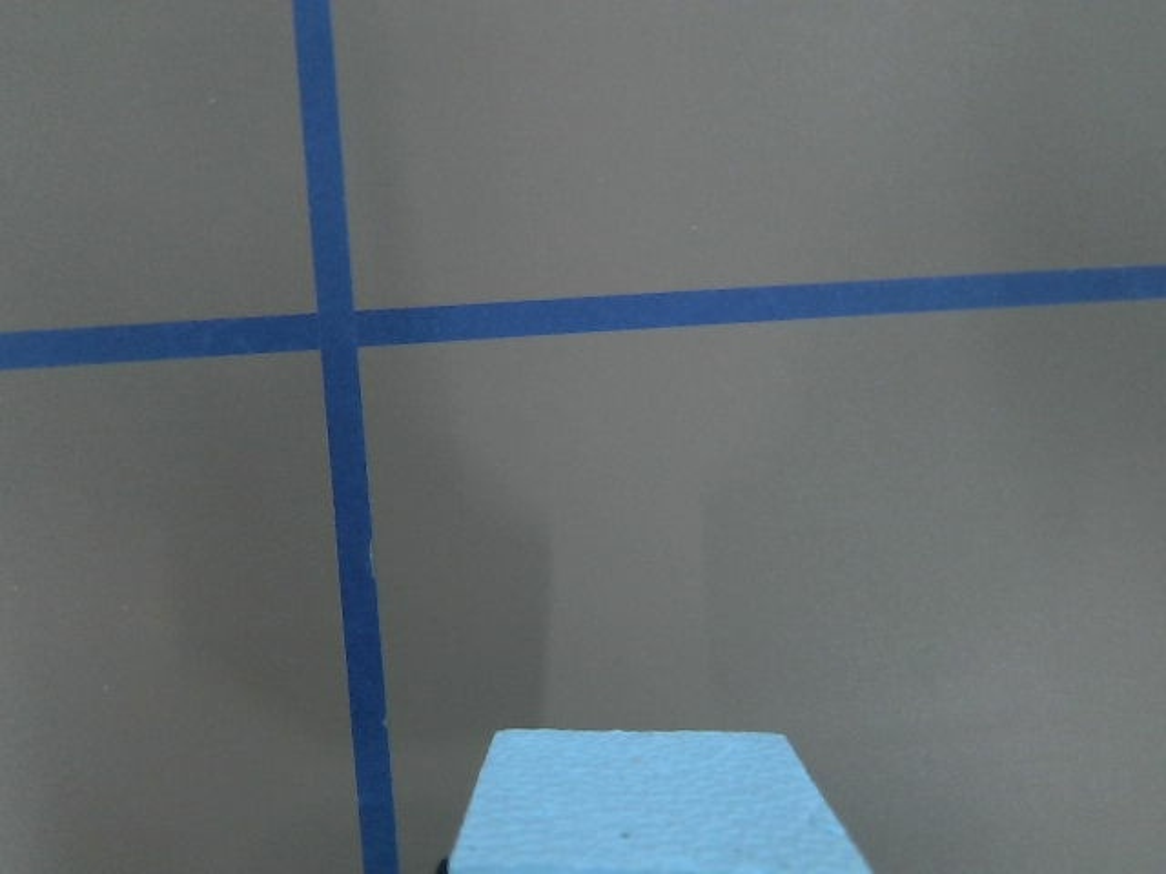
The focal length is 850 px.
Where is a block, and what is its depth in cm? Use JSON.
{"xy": [569, 802], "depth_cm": 13.8}
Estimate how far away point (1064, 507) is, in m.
0.254
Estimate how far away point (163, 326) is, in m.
0.230
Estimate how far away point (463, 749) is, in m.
0.242
